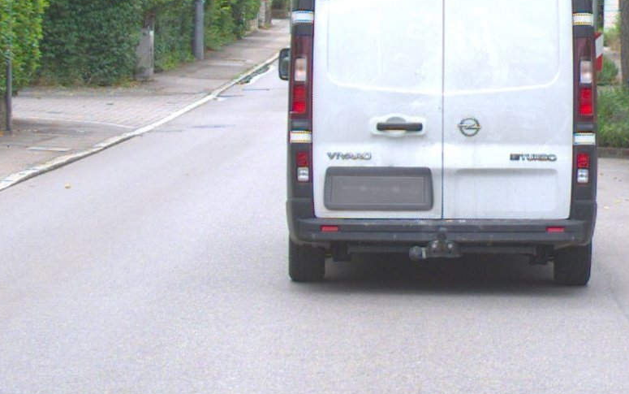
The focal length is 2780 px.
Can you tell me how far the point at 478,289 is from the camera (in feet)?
53.6

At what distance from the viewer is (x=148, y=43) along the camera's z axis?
187ft

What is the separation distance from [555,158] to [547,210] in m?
0.30

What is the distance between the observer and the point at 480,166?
15.6 m

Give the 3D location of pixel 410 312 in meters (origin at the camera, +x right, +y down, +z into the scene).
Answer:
(0.52, 0.62, 15.14)

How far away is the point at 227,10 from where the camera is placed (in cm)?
7370

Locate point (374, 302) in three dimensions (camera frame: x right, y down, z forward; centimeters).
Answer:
(33, 59, 1553)

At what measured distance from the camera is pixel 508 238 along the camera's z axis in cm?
1563

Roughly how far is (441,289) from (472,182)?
883mm

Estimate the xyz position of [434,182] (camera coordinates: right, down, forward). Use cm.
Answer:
(68, -8, 1564)

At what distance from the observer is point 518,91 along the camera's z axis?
15.7 metres

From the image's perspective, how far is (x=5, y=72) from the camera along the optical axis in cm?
3780

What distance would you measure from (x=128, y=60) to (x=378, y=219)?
41008mm

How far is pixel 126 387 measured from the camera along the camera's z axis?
11886mm

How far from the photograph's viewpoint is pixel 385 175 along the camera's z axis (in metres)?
15.7
